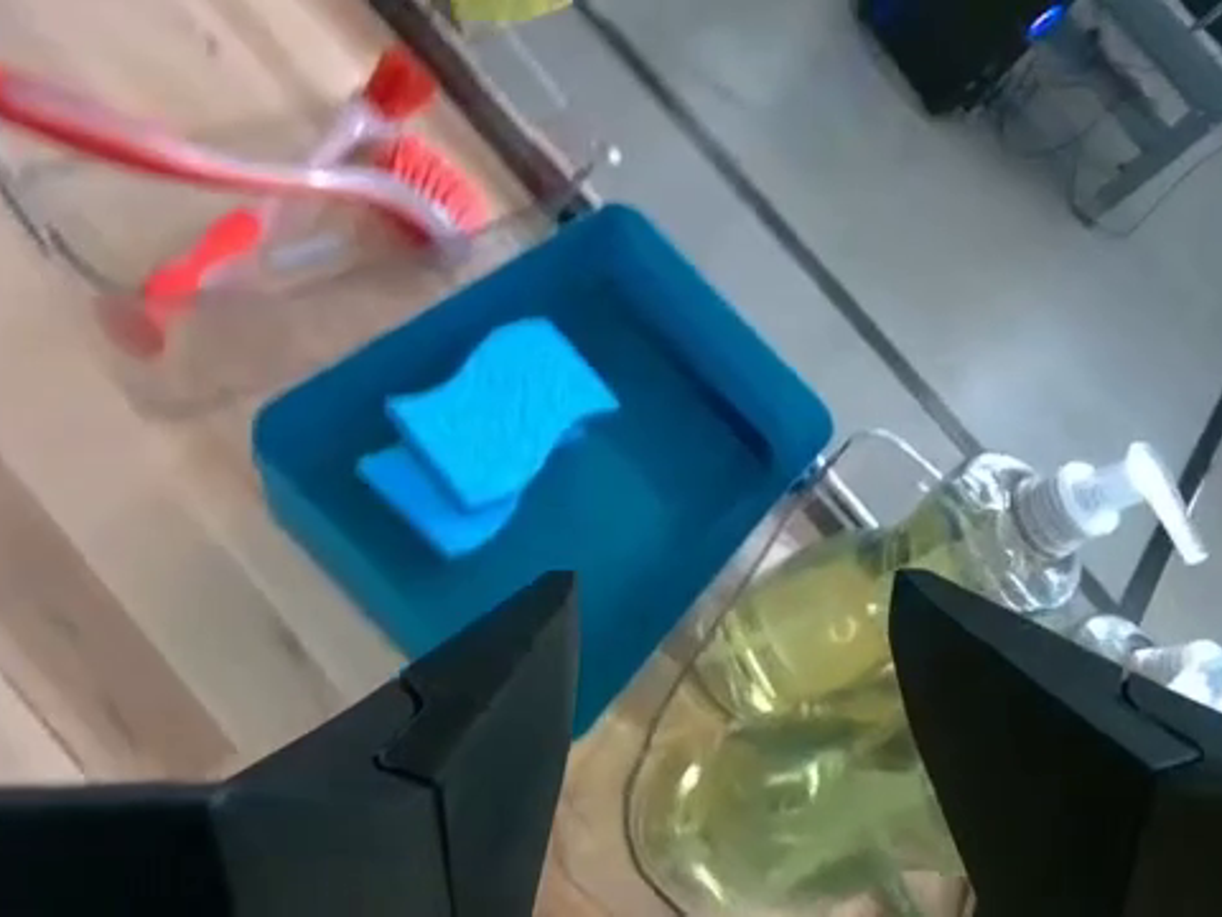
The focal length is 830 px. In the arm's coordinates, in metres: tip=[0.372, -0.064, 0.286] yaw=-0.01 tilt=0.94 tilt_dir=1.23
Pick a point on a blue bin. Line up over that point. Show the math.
Blue bin: pixel (650, 495)
Going straight down, the gripper lands at: (410, 820)
Error right in the image ≈ 0.109 m
Error up in the image ≈ 0.177 m
Image right, in the arm's axes = (cos(yaw), sin(yaw)) = (cos(-0.01), sin(-0.01)) = (1.000, -0.010)
Image up, in the arm's axes = (-sin(yaw), cos(yaw)) = (0.010, 1.000)
Move = error right × image right + error up × image up = 0.109 × (1.000, -0.010) + 0.177 × (0.010, 1.000) = (0.111, 0.176) m
Target = tip + move = (0.372, -0.064) + (0.111, 0.176) = (0.483, 0.112) m
Distance to move = √(0.111² + 0.176²) = 0.208 m
Lined up before the move (within 0.02 m)? 0.208 ≥ 0.02, so no
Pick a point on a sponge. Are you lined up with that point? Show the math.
Sponge: pixel (482, 424)
Going straight down, the gripper lands at: (410, 820)
Error right in the image ≈ 0.002 m
Error up in the image ≈ 0.174 m
Image right, in the arm's axes = (cos(yaw), sin(yaw)) = (cos(-0.01), sin(-0.01)) = (1.000, -0.010)
Image up, in the arm's axes = (-sin(yaw), cos(yaw)) = (0.010, 1.000)
Move = error right × image right + error up × image up = 0.002 × (1.000, -0.010) + 0.174 × (0.010, 1.000) = (0.004, 0.174) m
Target = tip + move = (0.372, -0.064) + (0.004, 0.174) = (0.376, 0.110) m
Distance to move = √(0.004² + 0.174²) = 0.174 m
Lined up (within 0.02 m)? 0.174 ≥ 0.02, so no
